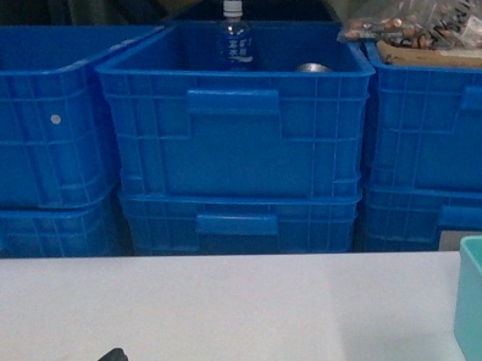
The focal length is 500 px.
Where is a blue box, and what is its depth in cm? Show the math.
Location: (272, 131)
Opposite edges: (112, 111), (363, 111)
Size in pixels = 363 − 112 = 251 px
True size ≈ 28.6 cm
Depth = focal length × true size ÷ size in pixels = 500 × 28.6 ÷ 251 = 57.0 cm
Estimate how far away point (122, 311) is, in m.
0.51
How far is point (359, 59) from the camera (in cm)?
61.9
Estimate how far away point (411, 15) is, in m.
0.74
